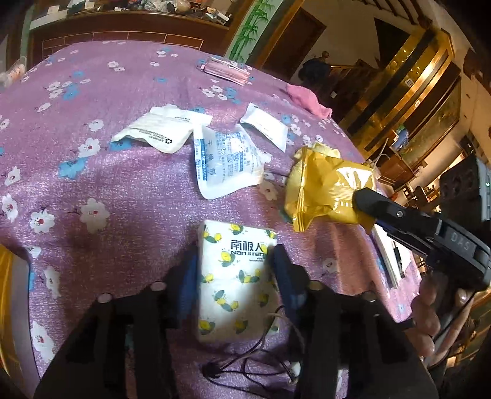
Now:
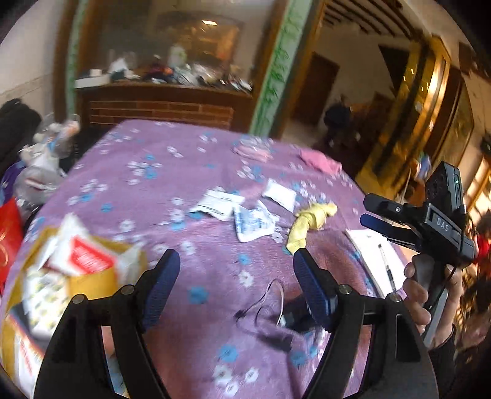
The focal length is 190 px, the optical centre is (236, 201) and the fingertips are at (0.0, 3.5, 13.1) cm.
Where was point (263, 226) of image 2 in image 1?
[247, 168]
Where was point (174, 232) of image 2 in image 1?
[66, 182]
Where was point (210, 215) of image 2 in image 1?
[146, 143]
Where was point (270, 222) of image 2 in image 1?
[258, 162]
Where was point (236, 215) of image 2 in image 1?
[195, 144]
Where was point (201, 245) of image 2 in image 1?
[119, 209]
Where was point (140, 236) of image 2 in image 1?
[10, 197]
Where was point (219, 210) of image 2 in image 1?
[164, 135]
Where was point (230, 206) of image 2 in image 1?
[186, 128]
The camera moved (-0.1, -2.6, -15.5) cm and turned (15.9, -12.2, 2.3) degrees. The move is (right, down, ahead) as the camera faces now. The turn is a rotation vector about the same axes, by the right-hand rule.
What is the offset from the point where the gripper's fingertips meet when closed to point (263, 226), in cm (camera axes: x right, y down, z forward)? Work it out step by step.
Same point in image 1: (247, 168)
Lens distortion: small
Without the rotation = (247, 168) rotated by (-15.9, 12.2, -2.3) degrees = (288, 220)
Disparity in x = 288 - 263 = 25 px
Pixels from centre = 288 - 236 = 52 px
Depth = (focal length * move right - pixels from centre * move ahead) / disparity = (190 * (-0.1) - 52 * (-15.5)) / 25 = (-19 - (-806)) / 25 = 787 / 25 = 31.5 cm
Right of the camera = (x - centre x) * depth / focal length = (263 - 236) * 31.5 / 190 = 4.5 cm
Down from the camera = (y - centre y) * depth / focal length = (226 - 201) * 31.5 / 190 = 4.1 cm
Offset = (right, down, depth) - fingertips = (4.5, 4.1, 31.5) - (0.0, 3.5, 13.1) = (4.5, 0.6, 18.4) cm
If I closed now, would that point be between the fingertips? no
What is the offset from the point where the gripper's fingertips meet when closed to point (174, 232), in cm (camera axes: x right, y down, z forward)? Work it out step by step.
Same point in image 1: (66, 182)
Lens distortion: too large to triangulate
Depth: about 26.2 cm
Right of the camera: about -9.0 cm
Down from the camera: about 4.5 cm
Offset = (right, down, depth) - fingertips = (-9.0, 4.5, 26.2) - (0.0, 3.5, 13.1) = (-9.0, 1.0, 13.1) cm
If I closed now, would that point be between the fingertips? no
